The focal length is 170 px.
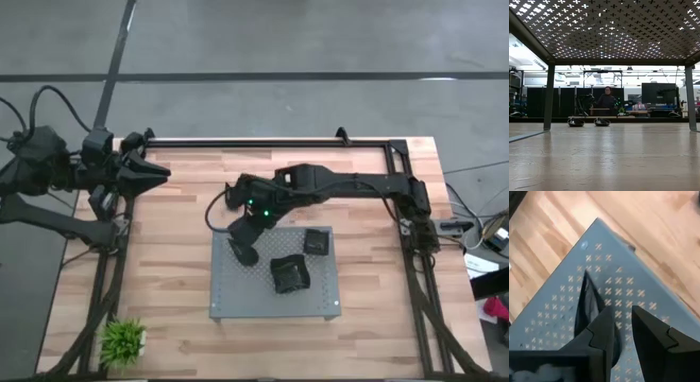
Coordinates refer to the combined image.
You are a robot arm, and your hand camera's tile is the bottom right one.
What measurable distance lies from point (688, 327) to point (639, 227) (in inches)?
8.55

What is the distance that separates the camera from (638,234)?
0.311m

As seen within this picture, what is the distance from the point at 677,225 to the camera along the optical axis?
0.283 meters

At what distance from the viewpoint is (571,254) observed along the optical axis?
0.190m

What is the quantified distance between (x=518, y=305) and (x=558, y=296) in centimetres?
29.8

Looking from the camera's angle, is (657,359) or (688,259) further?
(688,259)

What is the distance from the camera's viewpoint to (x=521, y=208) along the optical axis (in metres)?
0.424

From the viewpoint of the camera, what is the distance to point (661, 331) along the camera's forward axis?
0.071m

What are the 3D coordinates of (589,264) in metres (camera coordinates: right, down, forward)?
(-0.015, -0.023, 0.181)

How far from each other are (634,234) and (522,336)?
0.244 m

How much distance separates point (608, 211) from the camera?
1.091 feet

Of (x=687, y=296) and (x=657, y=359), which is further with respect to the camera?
(x=687, y=296)

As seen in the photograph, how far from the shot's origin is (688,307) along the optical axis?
28.3 cm

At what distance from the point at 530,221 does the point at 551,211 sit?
0.216 feet

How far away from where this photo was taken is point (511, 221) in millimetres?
442

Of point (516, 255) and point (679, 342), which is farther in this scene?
point (516, 255)

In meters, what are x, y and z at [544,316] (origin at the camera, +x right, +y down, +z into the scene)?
(-0.072, 0.037, 0.210)

